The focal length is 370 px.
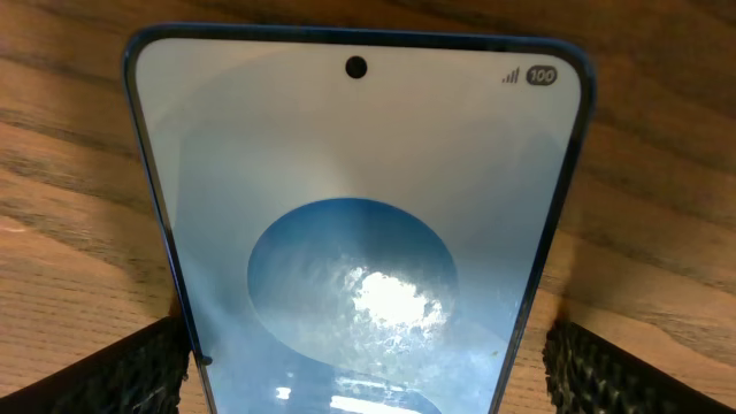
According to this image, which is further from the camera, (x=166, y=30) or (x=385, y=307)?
(x=385, y=307)

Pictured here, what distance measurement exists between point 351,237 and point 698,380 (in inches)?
4.25

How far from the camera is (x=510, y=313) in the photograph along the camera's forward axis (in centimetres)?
8.3

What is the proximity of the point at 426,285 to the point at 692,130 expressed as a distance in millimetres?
60

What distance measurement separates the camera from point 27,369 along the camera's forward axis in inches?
4.12

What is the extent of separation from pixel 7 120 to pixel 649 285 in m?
0.142

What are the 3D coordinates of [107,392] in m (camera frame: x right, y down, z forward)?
(-0.047, 0.033, 0.066)

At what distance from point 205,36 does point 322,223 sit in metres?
0.037

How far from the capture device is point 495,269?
0.077 m

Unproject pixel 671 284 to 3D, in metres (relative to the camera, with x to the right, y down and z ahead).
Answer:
(0.071, 0.018, 0.088)

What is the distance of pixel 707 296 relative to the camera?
8.9 cm

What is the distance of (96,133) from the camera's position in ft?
0.238

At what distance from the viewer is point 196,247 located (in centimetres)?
7.6

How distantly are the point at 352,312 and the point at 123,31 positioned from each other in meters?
0.069

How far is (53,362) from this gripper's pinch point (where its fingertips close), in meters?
0.088

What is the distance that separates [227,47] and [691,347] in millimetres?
130

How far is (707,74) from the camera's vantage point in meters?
0.066

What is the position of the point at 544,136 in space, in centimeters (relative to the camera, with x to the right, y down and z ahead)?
(3.0, -1.2, 6.4)

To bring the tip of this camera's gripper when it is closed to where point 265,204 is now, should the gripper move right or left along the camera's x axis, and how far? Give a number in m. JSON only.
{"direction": "left", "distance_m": 0.019}

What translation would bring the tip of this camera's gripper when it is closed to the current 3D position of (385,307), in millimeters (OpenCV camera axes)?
(4, -12, -13)

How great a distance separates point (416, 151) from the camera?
0.215ft

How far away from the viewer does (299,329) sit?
0.085 meters

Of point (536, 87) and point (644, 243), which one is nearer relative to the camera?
point (536, 87)

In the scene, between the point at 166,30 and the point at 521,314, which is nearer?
the point at 166,30
